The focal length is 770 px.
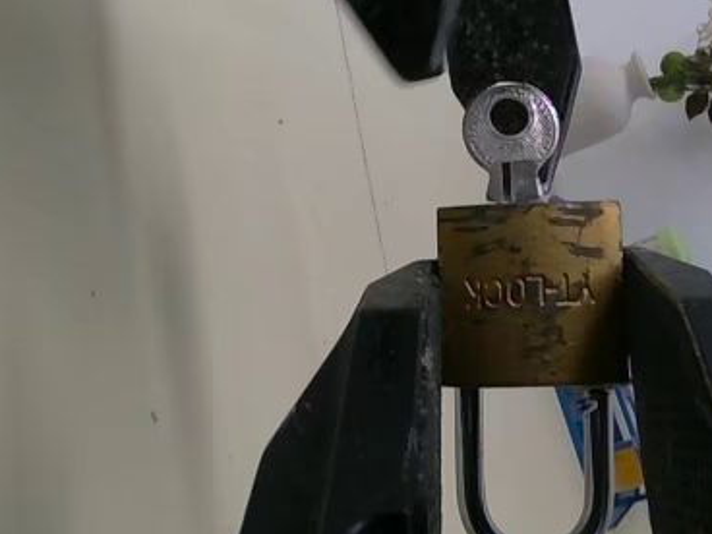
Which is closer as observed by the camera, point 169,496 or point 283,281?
point 169,496

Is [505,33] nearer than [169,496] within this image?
Yes

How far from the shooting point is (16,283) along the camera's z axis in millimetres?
194

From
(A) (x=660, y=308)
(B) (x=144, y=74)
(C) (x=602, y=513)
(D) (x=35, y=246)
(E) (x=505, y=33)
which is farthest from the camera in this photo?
(B) (x=144, y=74)

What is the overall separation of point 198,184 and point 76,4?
0.224 ft

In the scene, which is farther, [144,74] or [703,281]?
[144,74]

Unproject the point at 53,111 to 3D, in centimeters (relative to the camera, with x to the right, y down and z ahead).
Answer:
(-8.5, -4.4, 22.3)

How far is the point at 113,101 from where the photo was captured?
9.70 inches

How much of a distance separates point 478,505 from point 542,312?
32 millimetres

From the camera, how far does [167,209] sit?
0.25 m

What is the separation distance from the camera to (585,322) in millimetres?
93

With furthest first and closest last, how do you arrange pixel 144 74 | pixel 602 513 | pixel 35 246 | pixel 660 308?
pixel 144 74
pixel 35 246
pixel 602 513
pixel 660 308

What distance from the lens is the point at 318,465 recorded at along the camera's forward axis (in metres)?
0.07

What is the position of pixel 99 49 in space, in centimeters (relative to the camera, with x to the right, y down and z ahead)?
(-8.1, -7.0, 24.9)

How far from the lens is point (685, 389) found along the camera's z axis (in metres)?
0.07

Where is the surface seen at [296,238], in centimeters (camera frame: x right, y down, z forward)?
(-2.3, -1.2, 31.7)

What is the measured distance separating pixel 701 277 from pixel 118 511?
160 millimetres

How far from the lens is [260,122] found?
32.3 centimetres

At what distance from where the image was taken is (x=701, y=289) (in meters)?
0.08

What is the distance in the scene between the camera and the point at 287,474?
0.07 m

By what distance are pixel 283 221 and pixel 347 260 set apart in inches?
1.92

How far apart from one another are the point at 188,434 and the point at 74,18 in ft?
0.43

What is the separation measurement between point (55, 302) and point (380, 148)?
0.25 m
